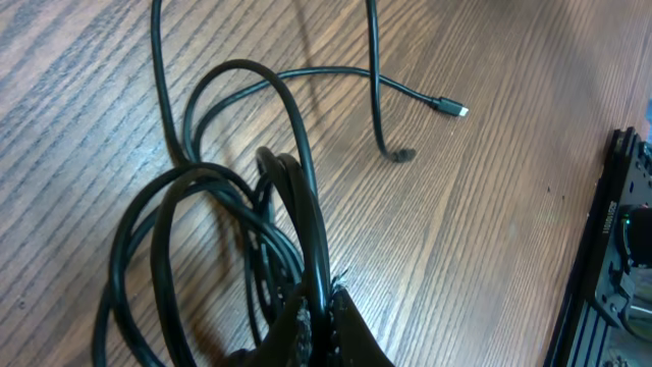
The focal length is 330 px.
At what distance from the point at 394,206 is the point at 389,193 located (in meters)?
0.011

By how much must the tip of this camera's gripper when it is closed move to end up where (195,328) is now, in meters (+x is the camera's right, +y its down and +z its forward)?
(-0.074, 0.049, 0.093)

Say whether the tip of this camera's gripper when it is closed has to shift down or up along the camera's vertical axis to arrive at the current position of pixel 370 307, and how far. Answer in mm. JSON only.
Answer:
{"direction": "down", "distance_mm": 57}

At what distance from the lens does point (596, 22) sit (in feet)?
1.471

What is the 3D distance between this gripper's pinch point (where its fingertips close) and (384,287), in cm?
16.8

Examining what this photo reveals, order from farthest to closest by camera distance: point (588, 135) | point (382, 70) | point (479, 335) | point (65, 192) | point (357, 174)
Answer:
point (588, 135), point (479, 335), point (382, 70), point (357, 174), point (65, 192)

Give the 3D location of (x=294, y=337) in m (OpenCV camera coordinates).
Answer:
(-0.006, 0.029, 0.063)

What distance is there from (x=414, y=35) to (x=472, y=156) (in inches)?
4.81

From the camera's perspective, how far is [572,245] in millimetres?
373

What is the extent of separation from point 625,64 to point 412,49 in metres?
0.412

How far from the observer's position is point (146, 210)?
182mm

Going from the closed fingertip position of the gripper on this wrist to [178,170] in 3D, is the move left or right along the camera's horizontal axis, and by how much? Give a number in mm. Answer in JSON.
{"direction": "left", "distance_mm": 83}

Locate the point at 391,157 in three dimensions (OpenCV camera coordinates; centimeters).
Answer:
(5.2, -2.1, 26.5)

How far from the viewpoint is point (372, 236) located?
0.820ft

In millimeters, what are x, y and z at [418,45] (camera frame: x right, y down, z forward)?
(80, -122, 290)

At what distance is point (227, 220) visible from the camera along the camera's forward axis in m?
0.202

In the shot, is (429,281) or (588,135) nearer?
(429,281)

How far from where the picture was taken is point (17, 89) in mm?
162

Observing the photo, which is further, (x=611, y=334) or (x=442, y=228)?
(x=611, y=334)

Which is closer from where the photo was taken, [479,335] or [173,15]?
[173,15]

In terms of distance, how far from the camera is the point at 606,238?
35.7cm

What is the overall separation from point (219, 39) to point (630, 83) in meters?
0.583

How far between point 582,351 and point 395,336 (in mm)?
224

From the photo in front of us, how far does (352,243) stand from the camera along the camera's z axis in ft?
0.792

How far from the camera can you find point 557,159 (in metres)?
0.376

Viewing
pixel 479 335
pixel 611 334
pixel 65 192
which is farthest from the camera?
pixel 611 334

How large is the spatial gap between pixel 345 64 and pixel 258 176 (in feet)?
0.367
